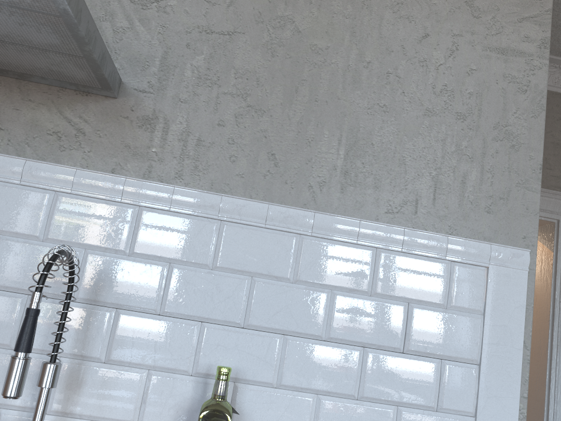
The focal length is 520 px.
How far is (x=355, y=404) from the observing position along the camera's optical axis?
1184mm

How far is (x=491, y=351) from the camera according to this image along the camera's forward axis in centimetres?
124

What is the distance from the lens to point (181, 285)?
120 cm

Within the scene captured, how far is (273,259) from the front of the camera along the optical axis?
123cm

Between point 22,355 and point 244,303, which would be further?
point 244,303

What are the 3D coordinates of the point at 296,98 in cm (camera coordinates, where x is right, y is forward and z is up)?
(4, 136, 29)

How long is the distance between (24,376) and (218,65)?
2.78ft

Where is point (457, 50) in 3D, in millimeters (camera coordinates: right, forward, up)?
(492, 1433, 443)

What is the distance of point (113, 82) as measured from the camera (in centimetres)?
126

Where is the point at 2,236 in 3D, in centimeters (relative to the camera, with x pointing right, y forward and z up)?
(-62, 119, -6)

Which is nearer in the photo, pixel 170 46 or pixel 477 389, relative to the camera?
pixel 477 389

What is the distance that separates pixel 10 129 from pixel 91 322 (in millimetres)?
508

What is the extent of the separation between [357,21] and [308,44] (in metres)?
0.16

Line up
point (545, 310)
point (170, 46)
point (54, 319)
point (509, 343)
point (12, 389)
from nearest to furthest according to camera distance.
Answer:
point (12, 389), point (54, 319), point (509, 343), point (170, 46), point (545, 310)

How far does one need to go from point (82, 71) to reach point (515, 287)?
114 centimetres

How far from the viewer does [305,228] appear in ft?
4.12

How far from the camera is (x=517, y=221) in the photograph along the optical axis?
135 cm

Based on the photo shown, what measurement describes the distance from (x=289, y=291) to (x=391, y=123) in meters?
0.52

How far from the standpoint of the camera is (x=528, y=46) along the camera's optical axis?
1.46m

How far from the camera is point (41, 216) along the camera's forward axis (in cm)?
120

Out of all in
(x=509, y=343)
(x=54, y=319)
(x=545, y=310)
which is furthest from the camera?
(x=545, y=310)

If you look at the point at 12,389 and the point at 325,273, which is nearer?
the point at 12,389

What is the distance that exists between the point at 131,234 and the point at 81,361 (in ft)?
0.96
